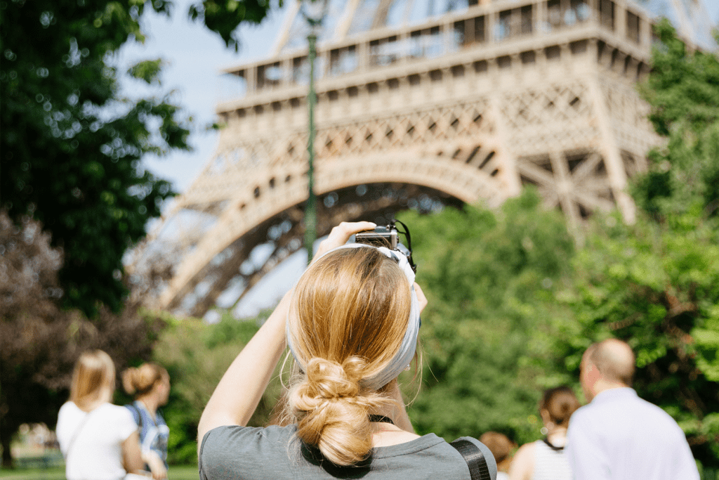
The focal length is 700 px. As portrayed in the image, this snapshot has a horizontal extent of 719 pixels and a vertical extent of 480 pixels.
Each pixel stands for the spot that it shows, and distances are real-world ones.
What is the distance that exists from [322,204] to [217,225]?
14.7ft

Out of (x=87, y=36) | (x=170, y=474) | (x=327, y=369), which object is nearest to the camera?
(x=327, y=369)

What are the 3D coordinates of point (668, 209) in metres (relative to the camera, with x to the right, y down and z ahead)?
(4.65, -0.47, 10.56)

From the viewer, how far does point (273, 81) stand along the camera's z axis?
3094cm

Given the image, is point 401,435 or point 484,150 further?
point 484,150

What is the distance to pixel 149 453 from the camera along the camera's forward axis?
4.57 meters

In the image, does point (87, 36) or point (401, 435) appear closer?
point (401, 435)

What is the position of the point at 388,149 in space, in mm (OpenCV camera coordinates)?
(1072, -3333, 25812)

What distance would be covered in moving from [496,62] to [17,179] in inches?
776

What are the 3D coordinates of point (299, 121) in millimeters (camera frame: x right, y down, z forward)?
(-2452, -4819, 28656)

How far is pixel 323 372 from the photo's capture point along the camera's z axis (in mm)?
1356

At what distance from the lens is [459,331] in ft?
50.1

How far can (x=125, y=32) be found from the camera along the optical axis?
655 cm

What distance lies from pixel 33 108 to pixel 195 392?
52.7 feet

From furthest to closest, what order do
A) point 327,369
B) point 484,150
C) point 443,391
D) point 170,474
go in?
point 484,150
point 170,474
point 443,391
point 327,369

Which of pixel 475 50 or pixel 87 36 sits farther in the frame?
pixel 475 50

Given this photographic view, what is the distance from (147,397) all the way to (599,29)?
71.2ft

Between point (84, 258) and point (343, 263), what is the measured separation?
27.2 feet

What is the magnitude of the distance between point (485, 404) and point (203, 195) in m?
16.7

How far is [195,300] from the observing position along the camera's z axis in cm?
2695

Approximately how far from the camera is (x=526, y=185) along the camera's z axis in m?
22.4

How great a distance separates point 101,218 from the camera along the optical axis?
8.86 meters

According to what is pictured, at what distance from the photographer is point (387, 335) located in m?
1.39
